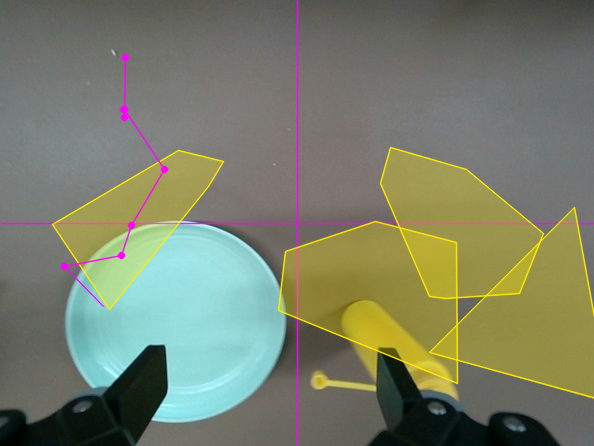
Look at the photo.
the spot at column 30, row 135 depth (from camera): 32.3cm.
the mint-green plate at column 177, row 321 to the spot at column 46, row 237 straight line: 14.5cm.
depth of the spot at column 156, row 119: 33.6cm.
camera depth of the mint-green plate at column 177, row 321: 35.7cm.
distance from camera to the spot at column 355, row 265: 38.3cm.
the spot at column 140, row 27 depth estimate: 32.5cm.
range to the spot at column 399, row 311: 39.7cm.
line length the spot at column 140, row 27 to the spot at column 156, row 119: 8.2cm.
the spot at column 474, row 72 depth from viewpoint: 37.6cm.
